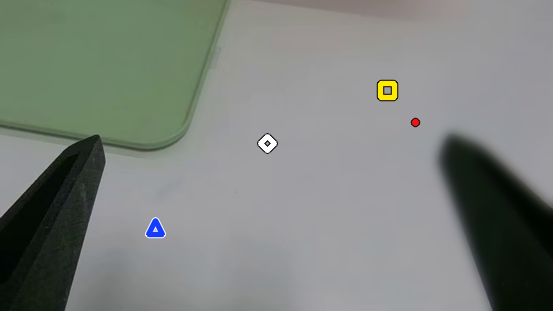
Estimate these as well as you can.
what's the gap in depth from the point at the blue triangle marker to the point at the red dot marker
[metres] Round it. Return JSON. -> {"estimate_m": 0.09}
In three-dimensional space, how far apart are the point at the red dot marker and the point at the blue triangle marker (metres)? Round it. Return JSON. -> {"estimate_m": 0.23}
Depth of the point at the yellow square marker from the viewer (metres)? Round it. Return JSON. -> {"estimate_m": 0.41}
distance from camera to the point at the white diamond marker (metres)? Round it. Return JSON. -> {"estimate_m": 0.36}
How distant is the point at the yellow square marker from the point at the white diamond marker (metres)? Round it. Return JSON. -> {"estimate_m": 0.13}
